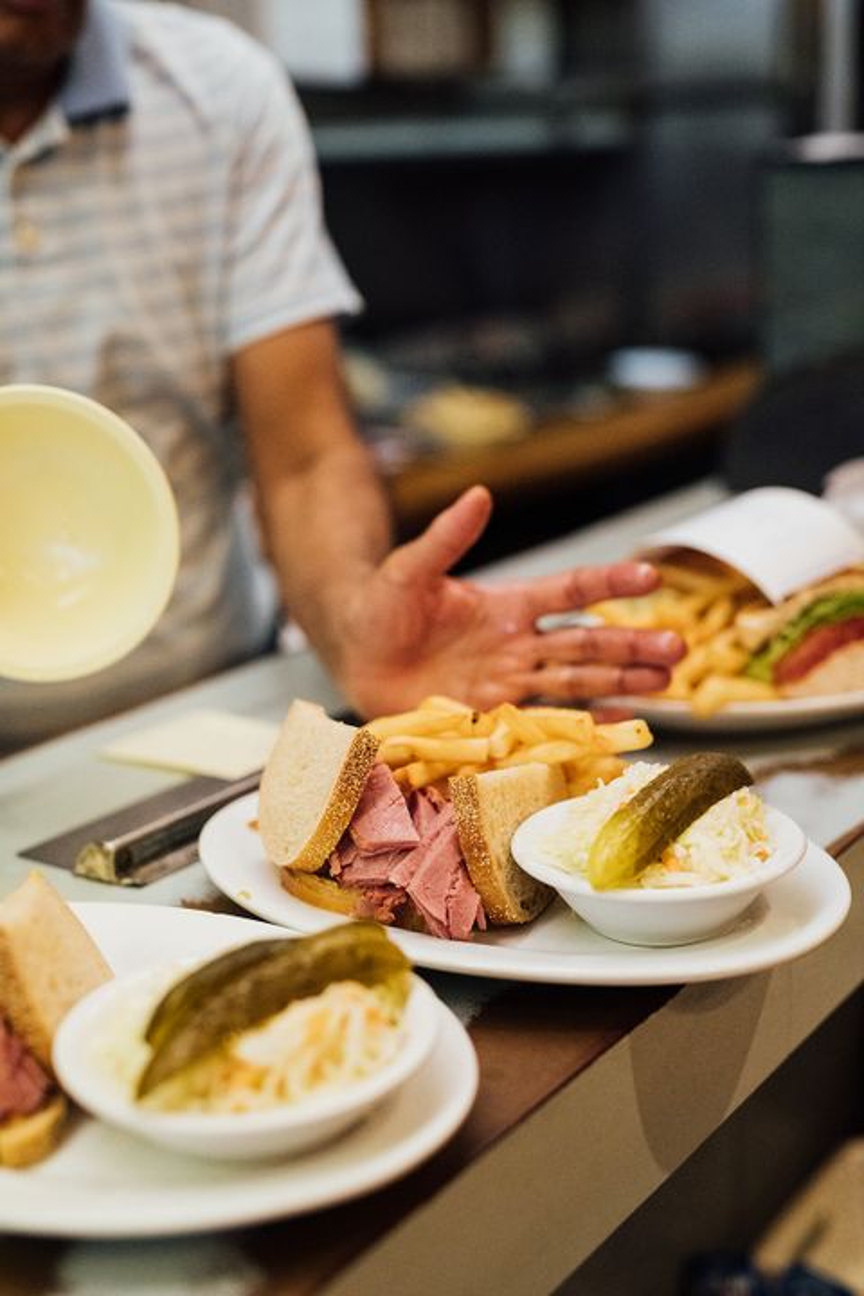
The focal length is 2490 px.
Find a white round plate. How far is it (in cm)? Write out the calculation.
Location: (557, 927)
Edge pixels: (211, 879), (816, 944)
Apparent size = √((816 - 211)² + (944 - 879)²) = 608 px
True size ≈ 26.5 cm
Distance from the camera = focal length · true size / apparent size = 2490 · 26.5 / 608 = 108.5 cm
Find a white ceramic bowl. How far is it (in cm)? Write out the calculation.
Location: (220, 1127)
Edge pixels: (54, 1066), (393, 1091)
Apparent size = √((393 - 54)² + (1091 - 1066)²) = 340 px
True size ≈ 12.4 cm
Distance from the camera = focal length · true size / apparent size = 2490 · 12.4 / 340 = 90.8 cm
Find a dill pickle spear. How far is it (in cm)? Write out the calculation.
Location: (263, 989)
Edge pixels: (148, 1039), (386, 938)
Apparent size = √((386 - 148)² + (1039 - 938)²) = 259 px
True size ≈ 9.8 cm
Distance from the camera = focal length · true size / apparent size = 2490 · 9.8 / 259 = 94.2 cm
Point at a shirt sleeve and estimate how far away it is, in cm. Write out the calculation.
Location: (278, 222)
Edge pixels: (263, 53), (281, 326)
Apparent size = √((281 - 263)² + (326 - 53)²) = 274 px
True size ≈ 20.5 cm
Distance from the camera = focal length · true size / apparent size = 2490 · 20.5 / 274 = 186.3 cm
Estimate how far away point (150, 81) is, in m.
1.814
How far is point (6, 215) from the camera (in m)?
1.730
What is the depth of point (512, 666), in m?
1.391
